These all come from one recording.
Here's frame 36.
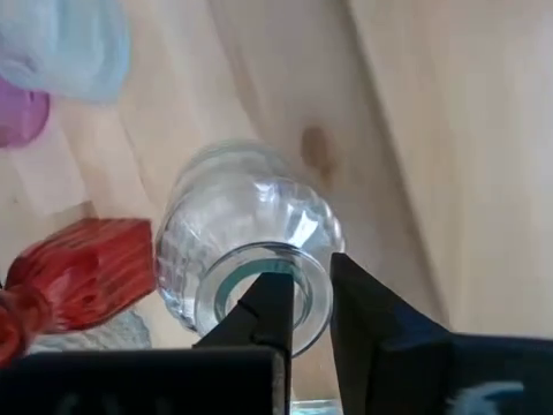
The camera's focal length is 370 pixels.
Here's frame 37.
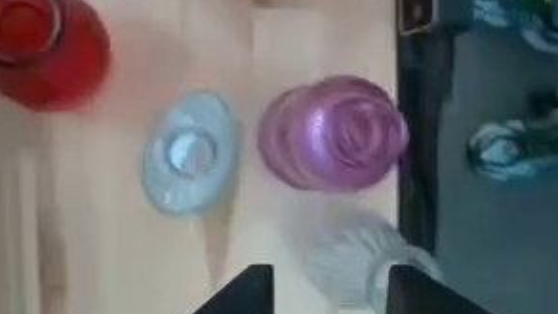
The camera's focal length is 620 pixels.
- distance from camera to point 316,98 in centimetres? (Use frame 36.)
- Maybe 22.9cm.
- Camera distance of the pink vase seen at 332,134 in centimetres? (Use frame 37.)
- It's roughly 30.0cm from the lens.
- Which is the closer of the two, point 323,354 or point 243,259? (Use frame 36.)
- Point 243,259 is the nearer one.
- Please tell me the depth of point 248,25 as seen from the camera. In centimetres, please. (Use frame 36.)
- Close to 22.6cm.
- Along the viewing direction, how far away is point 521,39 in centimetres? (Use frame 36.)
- Roughly 17.3cm.
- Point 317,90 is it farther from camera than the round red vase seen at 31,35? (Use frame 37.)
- yes
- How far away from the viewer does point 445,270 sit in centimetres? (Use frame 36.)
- 19.5cm, roughly.
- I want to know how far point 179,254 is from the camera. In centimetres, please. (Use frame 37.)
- Depth: 38.6cm.
